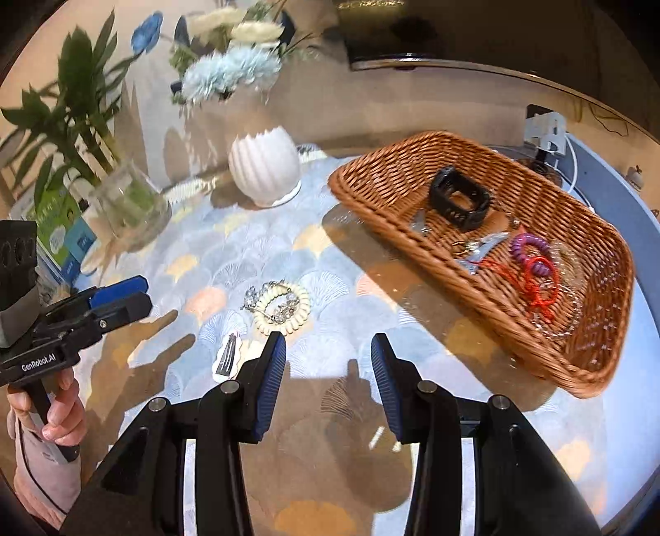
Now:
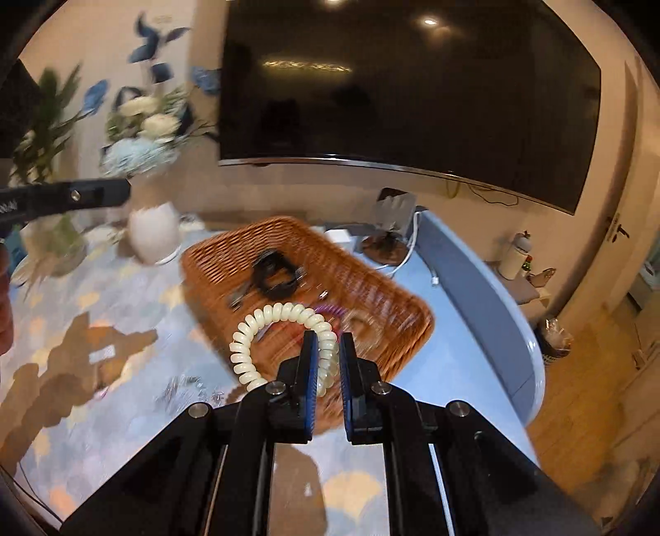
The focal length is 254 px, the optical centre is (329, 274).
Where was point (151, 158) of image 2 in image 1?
[255, 67]
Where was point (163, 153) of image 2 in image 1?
[270, 61]
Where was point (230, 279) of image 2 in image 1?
[394, 207]
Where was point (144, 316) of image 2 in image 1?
[275, 270]
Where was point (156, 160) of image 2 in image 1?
[263, 68]
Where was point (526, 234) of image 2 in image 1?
[638, 169]
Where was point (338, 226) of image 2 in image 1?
hidden
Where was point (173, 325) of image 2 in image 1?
[328, 275]
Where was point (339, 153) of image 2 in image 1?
[492, 59]
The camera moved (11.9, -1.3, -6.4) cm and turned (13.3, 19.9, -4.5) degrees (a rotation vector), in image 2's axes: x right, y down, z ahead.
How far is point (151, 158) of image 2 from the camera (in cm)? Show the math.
Match in image 1: (255, 67)
Lens distortion: too large to triangulate
Depth by eye ≈ 25.4 cm
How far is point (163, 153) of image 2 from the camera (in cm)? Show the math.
Match in image 1: (270, 61)
Lens distortion: too large to triangulate
Depth by eye ≈ 26.9 cm
